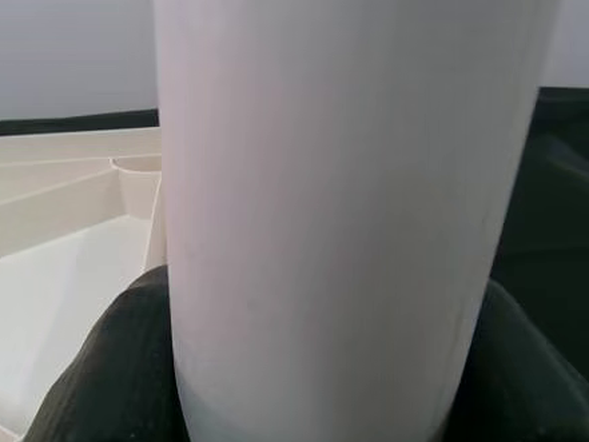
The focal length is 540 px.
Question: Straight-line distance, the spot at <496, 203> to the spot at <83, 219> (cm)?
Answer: 34.7 cm

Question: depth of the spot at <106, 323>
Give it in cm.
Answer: 6.5 cm

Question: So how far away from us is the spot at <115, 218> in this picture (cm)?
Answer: 36.8 cm

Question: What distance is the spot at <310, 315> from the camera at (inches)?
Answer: 2.1 in

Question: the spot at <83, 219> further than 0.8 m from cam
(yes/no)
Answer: no

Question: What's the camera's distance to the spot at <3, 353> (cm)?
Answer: 25.3 cm

